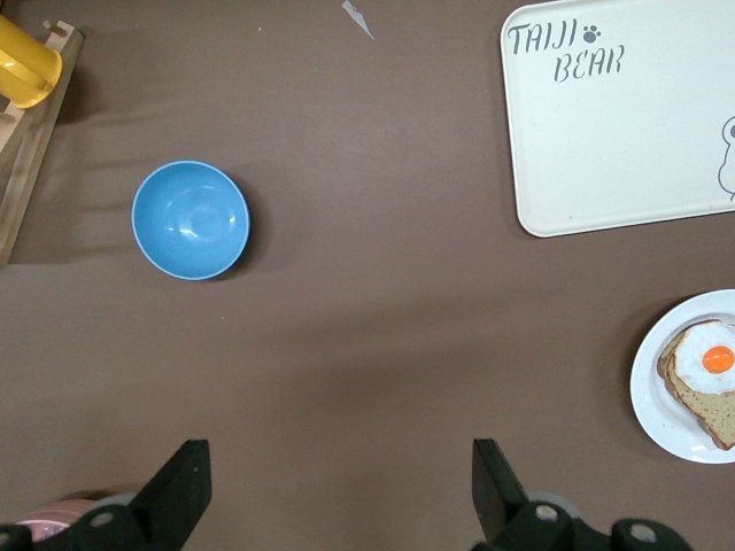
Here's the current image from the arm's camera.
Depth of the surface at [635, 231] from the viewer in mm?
541 mm.

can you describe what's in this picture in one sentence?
a brown tabletop seen from above holds a blue bowl, a white plate with bread and a fried egg, a white tray reading "taiji bear", and a yellow mug on a wooden rack, with black gripper fingers at the bottom edge.

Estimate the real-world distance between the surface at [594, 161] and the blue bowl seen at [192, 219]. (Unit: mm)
495 mm.

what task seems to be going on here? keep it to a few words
maybe arranging dishes or breakfast items

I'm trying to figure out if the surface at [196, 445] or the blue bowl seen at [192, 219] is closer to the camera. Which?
The surface at [196, 445].

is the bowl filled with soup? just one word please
no

